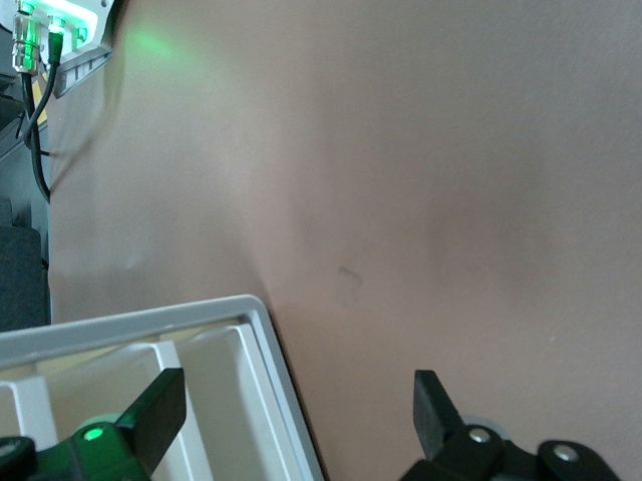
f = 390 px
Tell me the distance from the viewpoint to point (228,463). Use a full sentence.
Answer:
The range from the camera to point (228,463) is 242 mm.
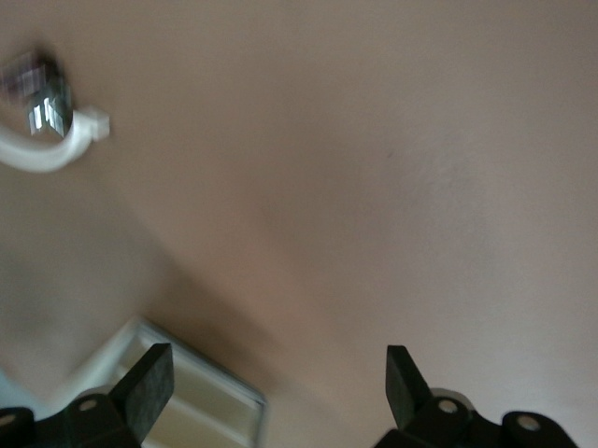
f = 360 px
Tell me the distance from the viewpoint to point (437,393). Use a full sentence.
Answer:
The range from the camera to point (437,393) is 115 mm.
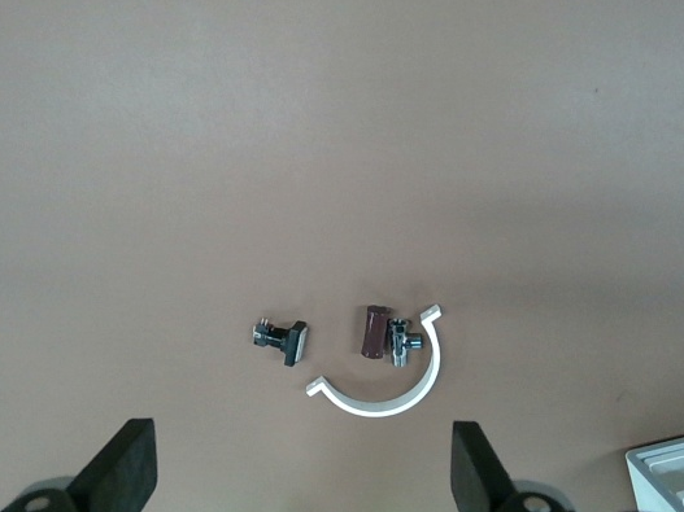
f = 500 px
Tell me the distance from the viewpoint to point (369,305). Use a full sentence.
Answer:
The range from the camera to point (369,305) is 632 mm.
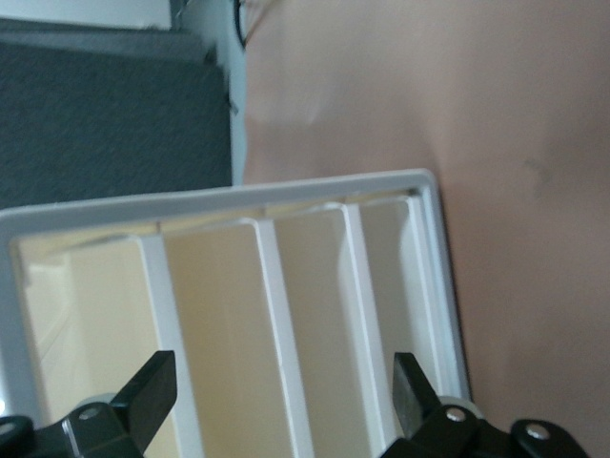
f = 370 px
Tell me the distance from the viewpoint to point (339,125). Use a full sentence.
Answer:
The range from the camera to point (339,125) is 411 mm.
